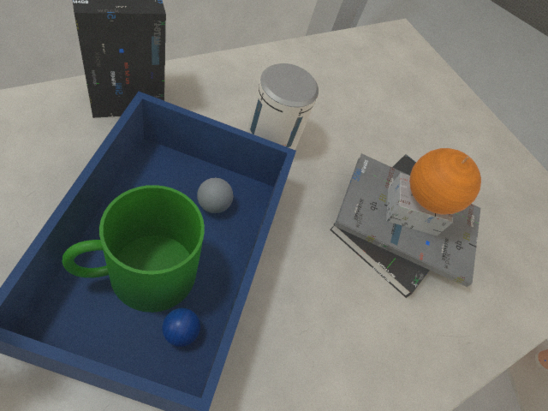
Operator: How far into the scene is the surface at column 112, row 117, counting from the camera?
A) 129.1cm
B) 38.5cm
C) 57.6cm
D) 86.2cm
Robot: C
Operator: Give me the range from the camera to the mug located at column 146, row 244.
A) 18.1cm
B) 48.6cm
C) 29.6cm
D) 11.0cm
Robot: B
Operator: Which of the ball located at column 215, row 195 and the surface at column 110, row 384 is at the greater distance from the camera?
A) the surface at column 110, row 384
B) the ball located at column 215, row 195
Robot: B
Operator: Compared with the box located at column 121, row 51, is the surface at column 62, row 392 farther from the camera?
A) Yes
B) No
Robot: B
